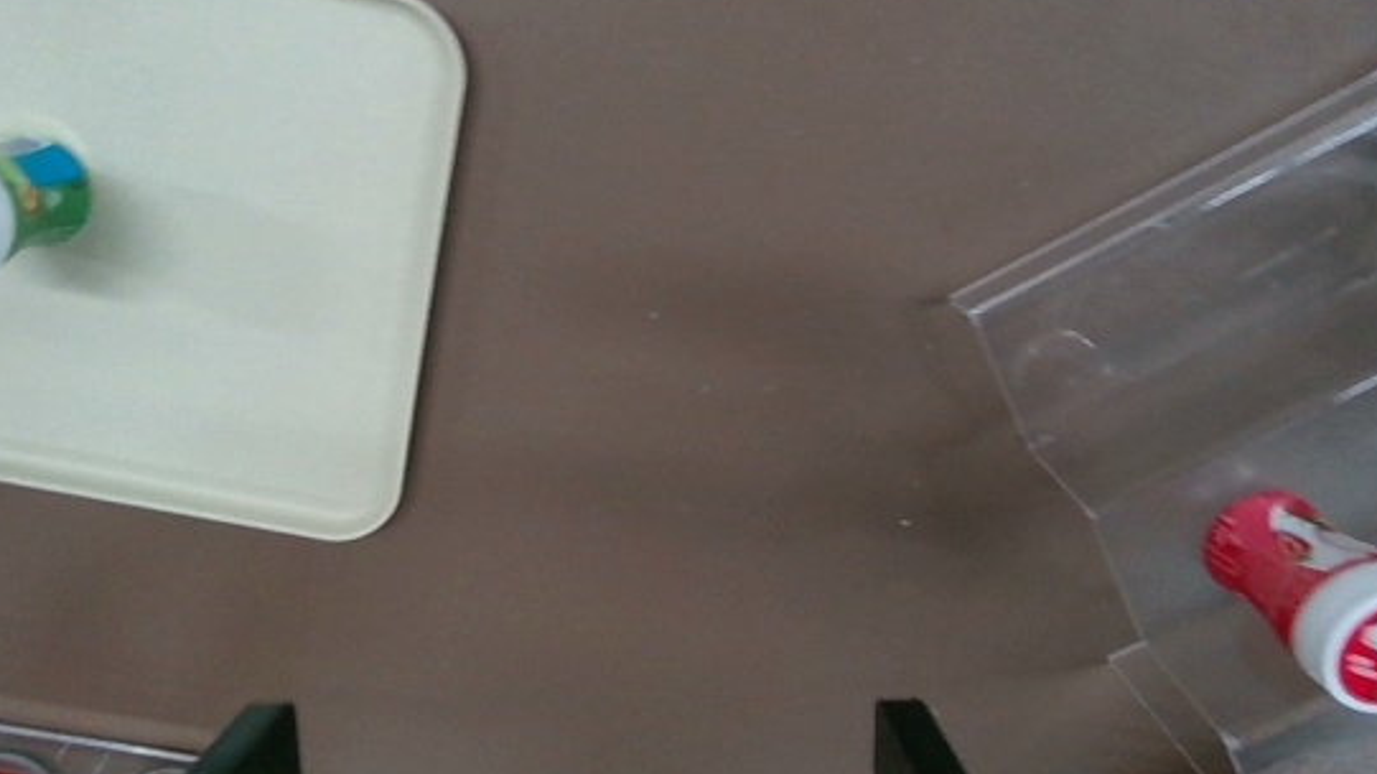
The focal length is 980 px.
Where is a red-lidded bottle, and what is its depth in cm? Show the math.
Position in the image: (1332, 607)
Edge pixels: (1296, 663), (1367, 545)
Span in the image = sqrt((1367 - 1296)^2 + (663 - 545)^2) = 138 px
Real span: about 5.2 cm
Depth = focal length * real span / span in the image = 980 * 5.2 / 138 = 36.9 cm
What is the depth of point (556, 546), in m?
0.52
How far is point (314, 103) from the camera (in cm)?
44.1
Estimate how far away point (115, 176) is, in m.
0.45
